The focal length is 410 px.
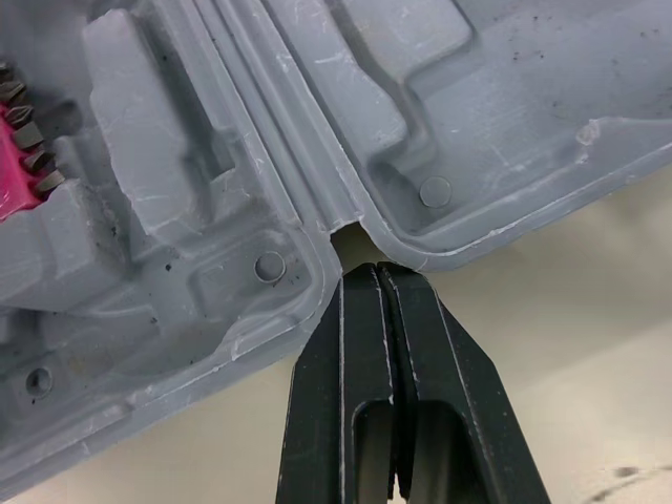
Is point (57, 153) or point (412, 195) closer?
point (412, 195)

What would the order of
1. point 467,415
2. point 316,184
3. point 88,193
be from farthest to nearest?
point 88,193 → point 316,184 → point 467,415

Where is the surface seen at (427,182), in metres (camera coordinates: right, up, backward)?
(0.022, 0.017, -0.102)

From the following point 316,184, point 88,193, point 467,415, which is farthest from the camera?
point 88,193

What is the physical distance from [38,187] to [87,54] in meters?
0.041

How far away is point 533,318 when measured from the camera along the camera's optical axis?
10.4 cm

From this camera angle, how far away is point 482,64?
0.344ft

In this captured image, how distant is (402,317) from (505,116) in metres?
0.064

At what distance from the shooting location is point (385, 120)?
0.309ft

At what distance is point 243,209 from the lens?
4.23 inches

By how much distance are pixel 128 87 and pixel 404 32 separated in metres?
0.074

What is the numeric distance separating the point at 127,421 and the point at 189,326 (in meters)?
0.027

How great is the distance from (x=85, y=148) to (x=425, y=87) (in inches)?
3.94

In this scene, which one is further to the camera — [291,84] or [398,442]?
[291,84]

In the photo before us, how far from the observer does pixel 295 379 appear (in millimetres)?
61

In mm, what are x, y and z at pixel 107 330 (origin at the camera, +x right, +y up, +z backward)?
(-66, -23, -116)

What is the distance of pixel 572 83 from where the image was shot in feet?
0.331

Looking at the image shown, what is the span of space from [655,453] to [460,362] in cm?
7.5

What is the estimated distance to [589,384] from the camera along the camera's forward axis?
3.99 inches

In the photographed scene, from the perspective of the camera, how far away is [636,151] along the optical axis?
3.19 inches

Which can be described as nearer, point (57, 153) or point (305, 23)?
point (305, 23)

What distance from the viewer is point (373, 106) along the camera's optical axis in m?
0.095

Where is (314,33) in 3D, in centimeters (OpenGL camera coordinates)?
(-0.6, 5.3, -9.9)
